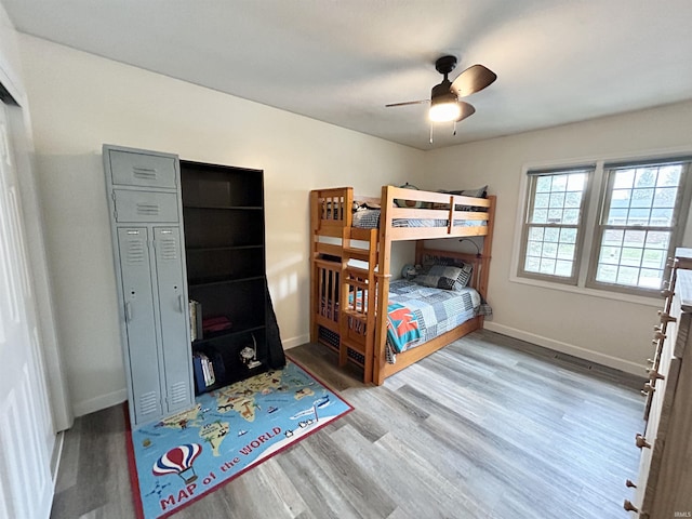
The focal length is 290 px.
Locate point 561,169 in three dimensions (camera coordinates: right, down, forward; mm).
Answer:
(2296, -961, 3066)

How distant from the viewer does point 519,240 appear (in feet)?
11.4

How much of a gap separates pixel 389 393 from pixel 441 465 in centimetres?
72

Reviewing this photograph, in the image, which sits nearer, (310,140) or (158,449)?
(158,449)

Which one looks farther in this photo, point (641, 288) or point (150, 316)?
point (641, 288)

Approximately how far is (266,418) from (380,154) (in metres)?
3.21

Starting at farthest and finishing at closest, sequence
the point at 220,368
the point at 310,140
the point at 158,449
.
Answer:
the point at 310,140 → the point at 220,368 → the point at 158,449

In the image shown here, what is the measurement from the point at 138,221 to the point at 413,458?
2.26m

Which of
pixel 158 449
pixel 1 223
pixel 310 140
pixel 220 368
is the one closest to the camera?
pixel 1 223

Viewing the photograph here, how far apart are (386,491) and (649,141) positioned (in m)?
3.56

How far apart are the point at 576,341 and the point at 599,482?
1848mm

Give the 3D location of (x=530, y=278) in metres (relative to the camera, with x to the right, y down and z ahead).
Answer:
(2.19, 0.22, 3.42)

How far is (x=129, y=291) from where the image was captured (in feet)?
6.01

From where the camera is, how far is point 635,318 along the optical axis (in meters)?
2.75

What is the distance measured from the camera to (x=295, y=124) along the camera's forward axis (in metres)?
2.89

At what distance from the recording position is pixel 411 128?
3.24 meters

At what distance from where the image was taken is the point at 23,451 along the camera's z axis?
116 centimetres

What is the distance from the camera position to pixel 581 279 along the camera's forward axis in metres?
3.06

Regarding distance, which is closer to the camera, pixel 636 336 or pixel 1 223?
pixel 1 223

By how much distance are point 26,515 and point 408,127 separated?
3.76 m

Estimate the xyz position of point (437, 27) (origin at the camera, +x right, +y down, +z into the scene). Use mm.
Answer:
(490, -1243, 1544)

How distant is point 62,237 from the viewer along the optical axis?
1.88 metres

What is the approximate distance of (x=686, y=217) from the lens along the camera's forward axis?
2490 millimetres
